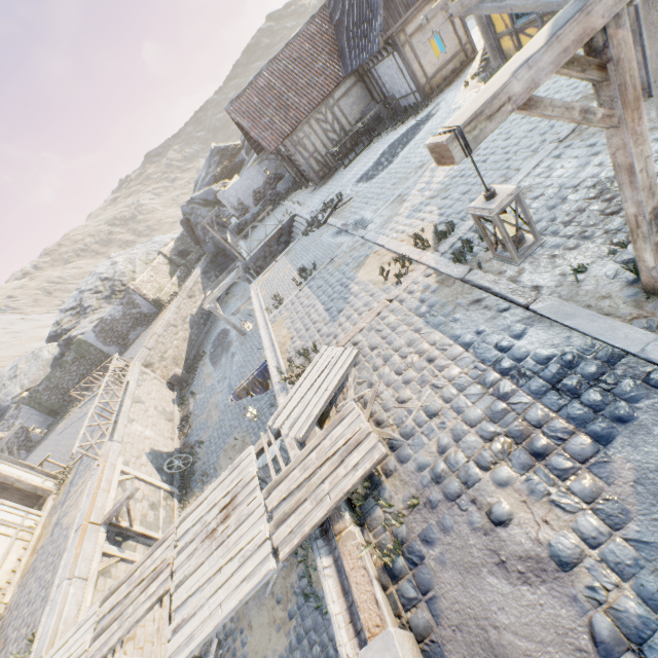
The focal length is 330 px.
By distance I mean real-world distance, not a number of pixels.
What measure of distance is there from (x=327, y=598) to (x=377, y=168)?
547 inches

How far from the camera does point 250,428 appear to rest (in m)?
13.7

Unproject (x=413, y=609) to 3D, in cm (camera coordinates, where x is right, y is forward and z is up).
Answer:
(84, 324, -276)

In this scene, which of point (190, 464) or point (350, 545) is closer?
point (350, 545)

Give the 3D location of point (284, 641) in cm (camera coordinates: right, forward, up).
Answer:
(-98, 723, -686)

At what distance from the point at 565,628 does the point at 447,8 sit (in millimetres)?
14454

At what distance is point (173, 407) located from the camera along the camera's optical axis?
2003 cm

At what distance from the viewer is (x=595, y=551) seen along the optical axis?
8.80ft

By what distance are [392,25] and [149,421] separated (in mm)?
20987

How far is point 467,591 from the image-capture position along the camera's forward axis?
3.06 metres

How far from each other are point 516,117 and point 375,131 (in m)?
10.9

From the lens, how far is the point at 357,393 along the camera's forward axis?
18.9 feet

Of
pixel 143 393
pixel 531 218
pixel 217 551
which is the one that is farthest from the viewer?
pixel 143 393

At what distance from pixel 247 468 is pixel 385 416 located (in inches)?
112

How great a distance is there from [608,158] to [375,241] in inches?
194

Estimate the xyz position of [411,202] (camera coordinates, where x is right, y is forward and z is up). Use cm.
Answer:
(233, 927, 358)

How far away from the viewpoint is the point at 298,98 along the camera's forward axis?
57.0 feet

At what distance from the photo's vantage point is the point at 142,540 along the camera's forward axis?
35.0ft

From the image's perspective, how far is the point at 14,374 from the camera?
96.8 ft

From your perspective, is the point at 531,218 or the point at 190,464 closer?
the point at 531,218

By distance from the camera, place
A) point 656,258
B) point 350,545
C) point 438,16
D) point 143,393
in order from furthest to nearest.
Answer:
point 143,393
point 438,16
point 350,545
point 656,258

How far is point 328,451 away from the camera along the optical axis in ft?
16.1

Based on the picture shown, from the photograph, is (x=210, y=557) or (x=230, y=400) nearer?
(x=210, y=557)
